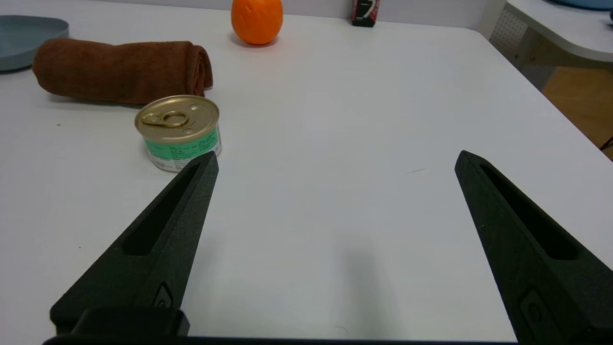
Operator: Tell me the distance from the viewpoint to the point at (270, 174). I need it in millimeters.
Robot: 265 millimetres.
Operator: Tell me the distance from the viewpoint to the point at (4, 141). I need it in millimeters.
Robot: 276 millimetres.
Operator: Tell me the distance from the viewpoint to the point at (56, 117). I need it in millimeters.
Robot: 307 millimetres.
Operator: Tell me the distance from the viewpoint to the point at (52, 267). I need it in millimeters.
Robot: 193 millimetres.
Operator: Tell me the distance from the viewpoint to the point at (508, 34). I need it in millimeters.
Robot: 1194 millimetres.
